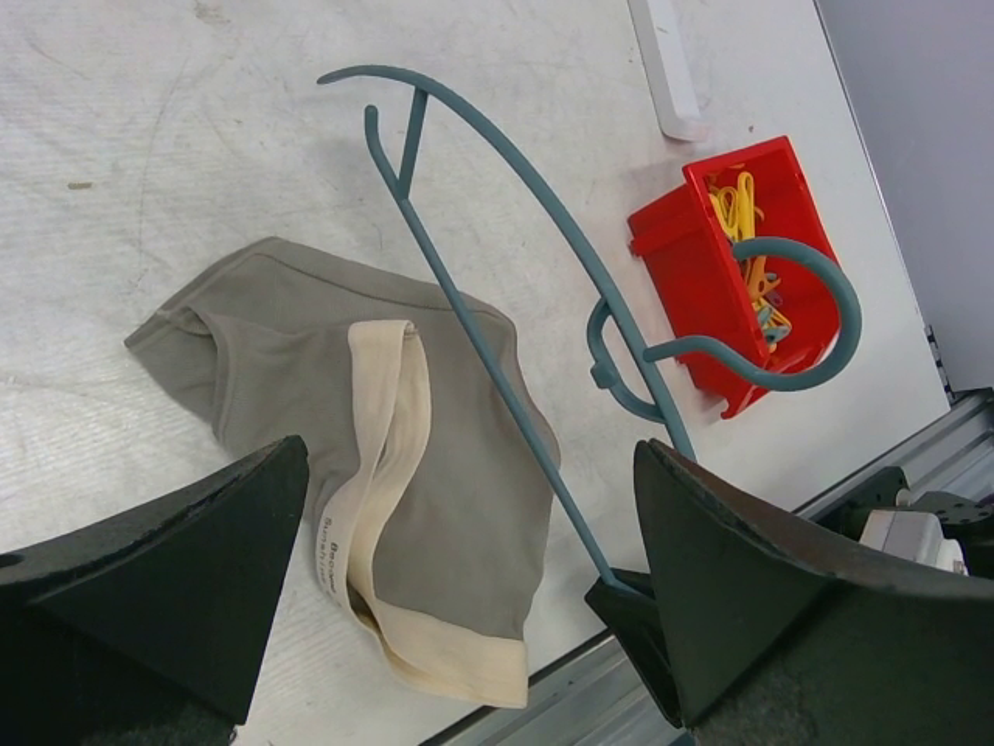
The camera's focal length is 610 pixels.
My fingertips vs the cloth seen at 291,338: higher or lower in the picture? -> Lower.
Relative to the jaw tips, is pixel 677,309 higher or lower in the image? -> Higher.
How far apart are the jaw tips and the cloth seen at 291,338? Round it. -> 21cm.
